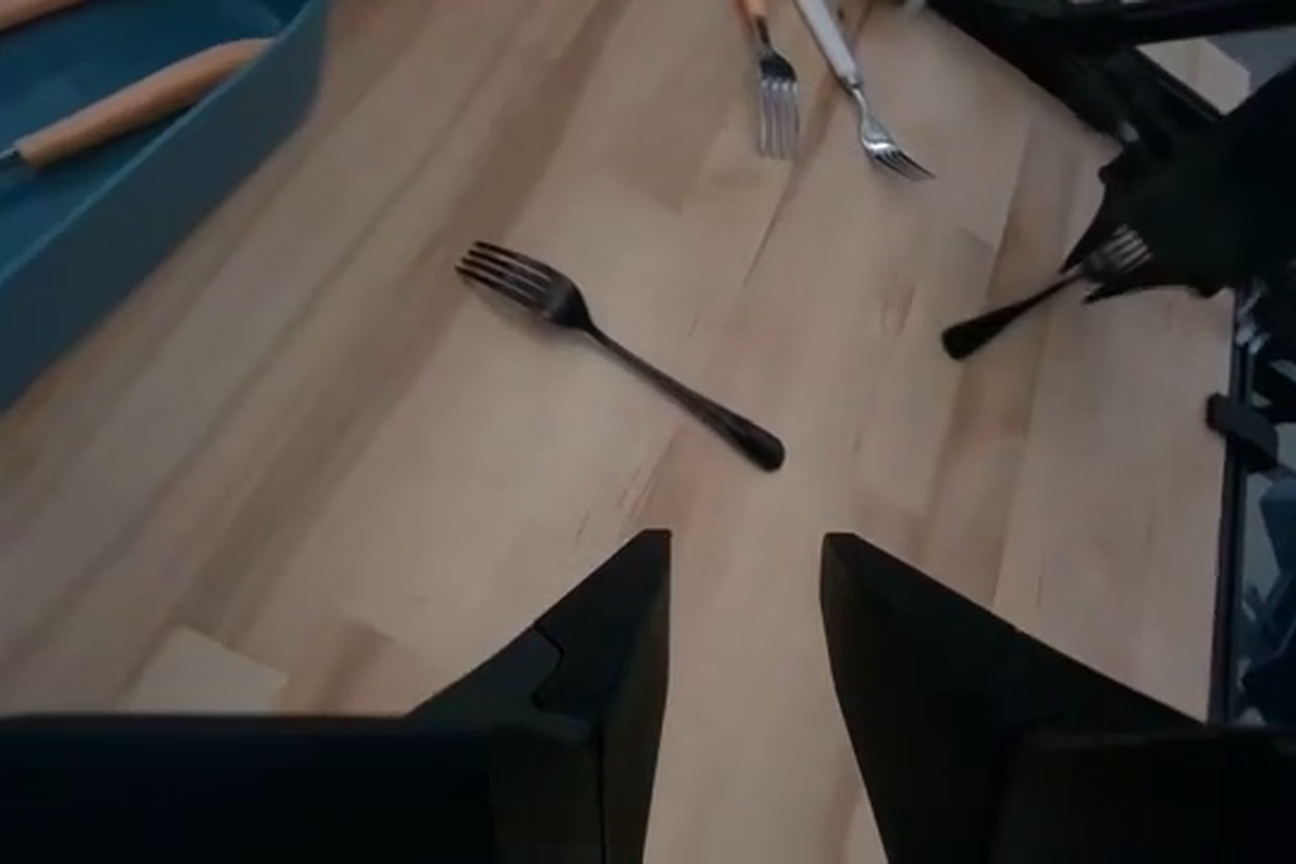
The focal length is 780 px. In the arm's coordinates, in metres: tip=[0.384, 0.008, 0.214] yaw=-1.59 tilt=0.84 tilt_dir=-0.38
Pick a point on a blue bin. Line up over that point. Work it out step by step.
Blue bin: at (44, 289)
Spot straight below the gripper: (507, 708)
Offset right in the picture ≈ -0.163 m
Offset up in the picture ≈ 0.112 m
Picture right, in the arm's axes = (cos(yaw), sin(yaw)) = (cos(-1.59), sin(-1.59)) = (-0.019, -1.000)
Picture up, in the arm's axes = (-sin(yaw), cos(yaw)) = (1.000, -0.019)
Move = offset right * picture right + offset up * picture up = -0.163 * (-0.019, -1.000) + 0.112 * (1.000, -0.019) = (0.115, 0.161) m
New position = tip + move = (0.384, 0.008) + (0.115, 0.161) = (0.499, 0.169) m
Distance to move = sqrt(0.115^2 + 0.161^2) = 0.198 m
Lined up before moving (within 0.02 m)? 0.198 >= 0.02, so no
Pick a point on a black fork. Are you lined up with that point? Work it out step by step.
Black fork: at (514, 274)
Spot straight below the gripper: (507, 708)
Offset right in the picture ≈ -0.018 m
Offset up in the picture ≈ 0.183 m
Picture right, in the arm's axes = (cos(yaw), sin(yaw)) = (cos(-1.59), sin(-1.59)) = (-0.019, -1.000)
Picture up, in the arm's axes = (-sin(yaw), cos(yaw)) = (1.000, -0.019)
Move = offset right * picture right + offset up * picture up = -0.018 * (-0.019, -1.000) + 0.183 * (1.000, -0.019) = (0.183, 0.015) m
New position = tip + move = (0.384, 0.008) + (0.183, 0.015) = (0.567, 0.023) m
Distance to move = sqrt(0.183^2 + 0.015^2) = 0.184 m
Lined up (within 0.02 m)? 0.184 >= 0.02, so no
